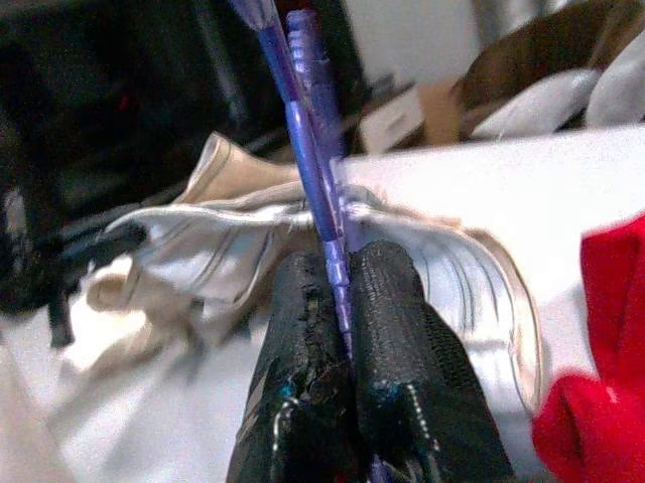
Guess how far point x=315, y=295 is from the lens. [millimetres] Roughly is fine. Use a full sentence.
As far as I can tell, point x=315, y=295 is 74 millimeters from the camera.
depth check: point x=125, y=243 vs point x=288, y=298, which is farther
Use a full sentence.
Of the pair point x=125, y=243 and point x=288, y=298, the one farther out is point x=125, y=243.
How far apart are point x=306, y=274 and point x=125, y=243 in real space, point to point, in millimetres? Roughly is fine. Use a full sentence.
The distance from point x=306, y=274 to point x=125, y=243 is 277 millimeters.
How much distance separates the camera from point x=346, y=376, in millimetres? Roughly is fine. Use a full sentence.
As far as I can tell, point x=346, y=376 is 63 millimeters from the camera.
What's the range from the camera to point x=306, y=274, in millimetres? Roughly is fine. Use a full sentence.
The scene depth at point x=306, y=274 is 80 millimeters.
